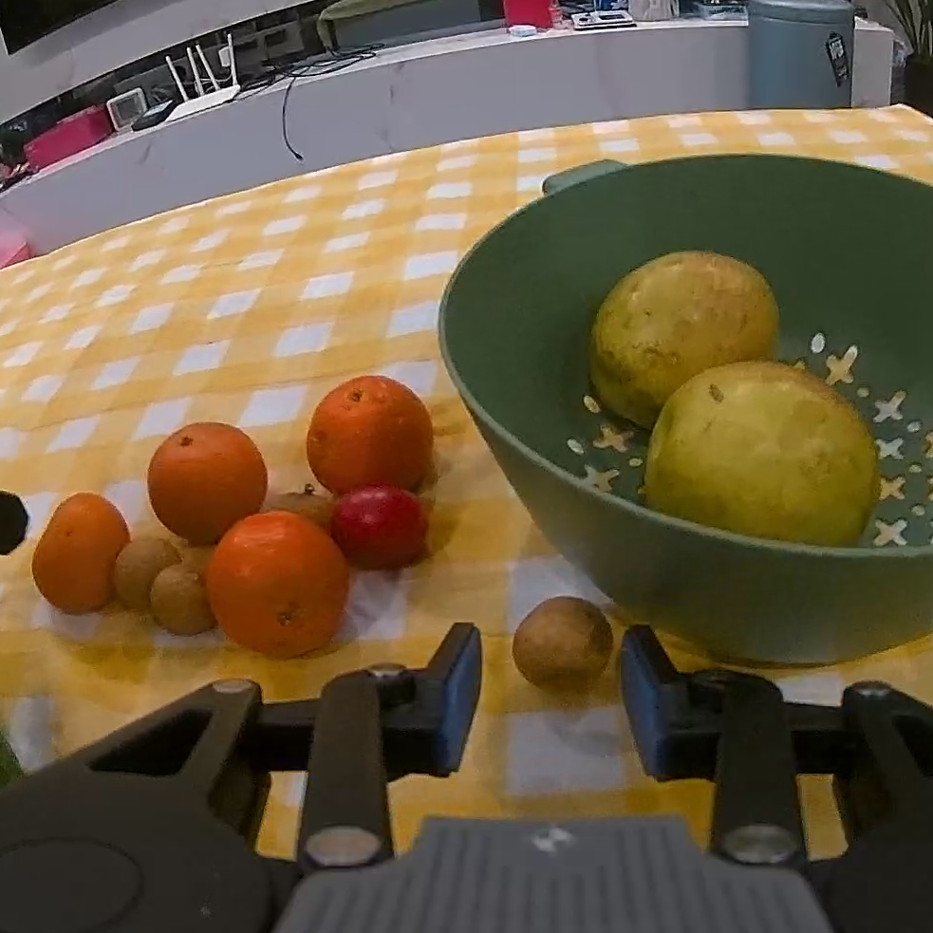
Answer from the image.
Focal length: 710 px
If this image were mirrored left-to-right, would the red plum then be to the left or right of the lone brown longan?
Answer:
Right
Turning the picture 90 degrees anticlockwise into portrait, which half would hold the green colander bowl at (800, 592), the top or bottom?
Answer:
Top
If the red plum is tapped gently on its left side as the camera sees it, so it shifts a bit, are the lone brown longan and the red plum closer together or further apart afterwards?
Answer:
Closer together
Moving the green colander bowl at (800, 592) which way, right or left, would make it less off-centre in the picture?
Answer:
Left
